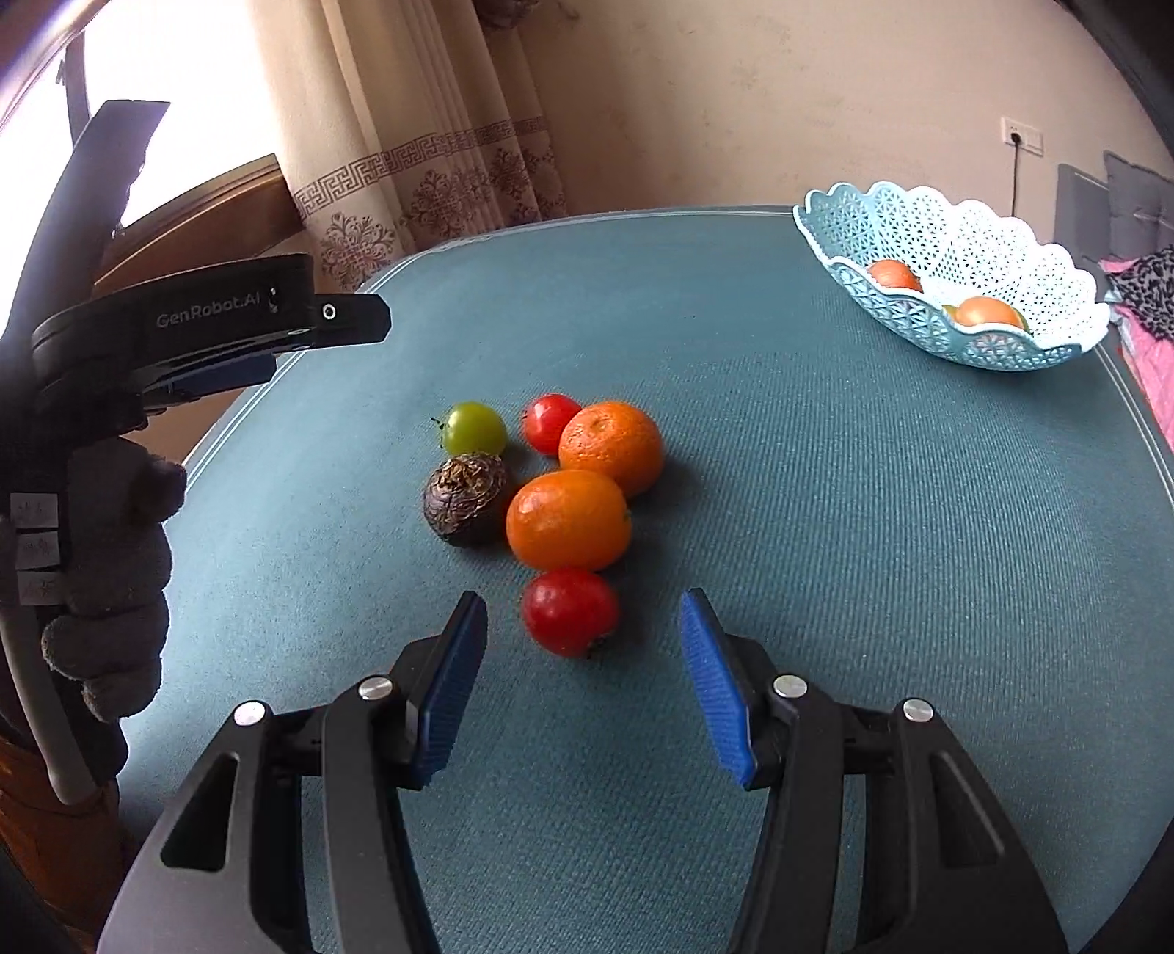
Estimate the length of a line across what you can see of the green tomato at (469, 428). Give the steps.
True size ≈ 3.1 cm
Endpoints: (439, 428), (507, 429)
Size in pixels = sqrt((507 - 439)^2 + (429 - 428)^2) = 68 px
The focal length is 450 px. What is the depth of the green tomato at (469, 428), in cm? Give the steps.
Distance from the camera = focal length * true size / size in pixels = 450 * 3.1 / 68 = 20.5 cm
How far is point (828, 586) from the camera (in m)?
0.131
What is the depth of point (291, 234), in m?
0.541
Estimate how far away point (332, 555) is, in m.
0.192
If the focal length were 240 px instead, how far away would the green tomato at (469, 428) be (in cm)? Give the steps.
Distance from the camera = focal length * true size / size in pixels = 240 * 3.1 / 68 = 10.9 cm
